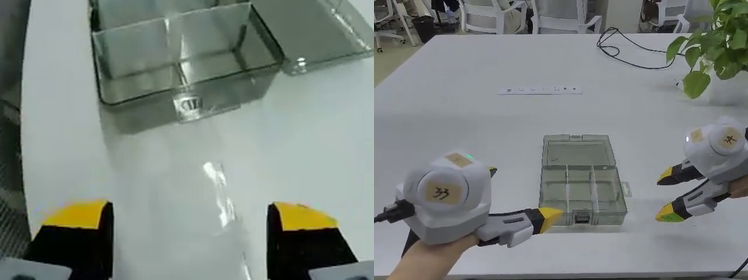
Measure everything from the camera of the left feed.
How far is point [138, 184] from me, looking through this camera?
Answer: roughly 17.2 centimetres
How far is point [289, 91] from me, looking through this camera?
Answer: roughly 19.8 centimetres
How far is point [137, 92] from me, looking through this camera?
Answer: roughly 19.5 centimetres
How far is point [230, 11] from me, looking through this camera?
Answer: roughly 16.4 centimetres
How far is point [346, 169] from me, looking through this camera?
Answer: roughly 17.4 centimetres
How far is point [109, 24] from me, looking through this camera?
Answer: roughly 21.9 centimetres
